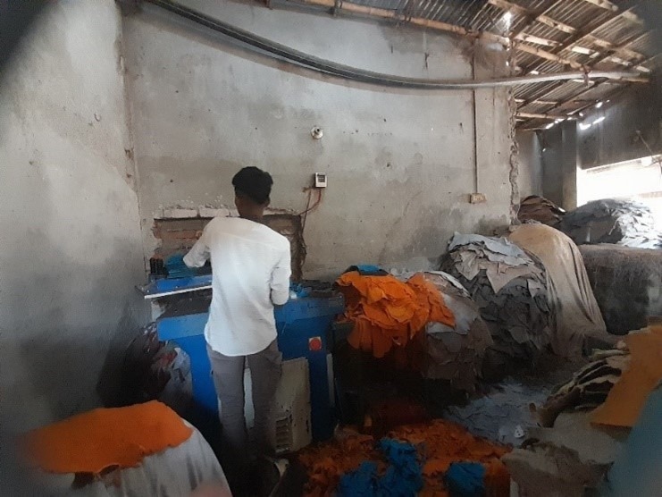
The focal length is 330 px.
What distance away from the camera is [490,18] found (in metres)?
3.41

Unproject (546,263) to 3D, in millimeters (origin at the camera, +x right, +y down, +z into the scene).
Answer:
(2243, 154, 3424)

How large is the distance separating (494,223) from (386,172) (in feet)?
5.08

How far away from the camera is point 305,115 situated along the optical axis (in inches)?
118

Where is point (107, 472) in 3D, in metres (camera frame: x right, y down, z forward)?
(-0.58, 0.58, 0.85)

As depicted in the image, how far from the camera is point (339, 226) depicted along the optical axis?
10.4ft

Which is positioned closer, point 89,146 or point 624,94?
point 89,146

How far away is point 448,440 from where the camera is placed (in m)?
2.10

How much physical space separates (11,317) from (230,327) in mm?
780

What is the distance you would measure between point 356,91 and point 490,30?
1792mm

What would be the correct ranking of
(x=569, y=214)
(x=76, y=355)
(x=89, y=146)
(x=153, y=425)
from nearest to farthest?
(x=153, y=425)
(x=76, y=355)
(x=89, y=146)
(x=569, y=214)

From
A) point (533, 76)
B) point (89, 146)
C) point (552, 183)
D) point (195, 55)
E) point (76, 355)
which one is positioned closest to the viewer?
point (76, 355)

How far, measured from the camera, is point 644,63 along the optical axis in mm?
1442

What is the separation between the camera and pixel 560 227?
5285 mm

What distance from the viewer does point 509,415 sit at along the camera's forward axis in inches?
95.0

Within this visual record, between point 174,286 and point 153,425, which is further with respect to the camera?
point 174,286

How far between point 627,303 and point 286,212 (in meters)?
3.66

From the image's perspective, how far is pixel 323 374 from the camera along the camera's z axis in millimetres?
2016

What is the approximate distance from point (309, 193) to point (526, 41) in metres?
3.21

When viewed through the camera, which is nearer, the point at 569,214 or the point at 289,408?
the point at 289,408

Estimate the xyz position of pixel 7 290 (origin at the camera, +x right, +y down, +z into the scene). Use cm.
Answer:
(-101, 13, 103)

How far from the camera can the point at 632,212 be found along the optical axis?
4539mm

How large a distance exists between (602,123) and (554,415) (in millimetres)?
7174
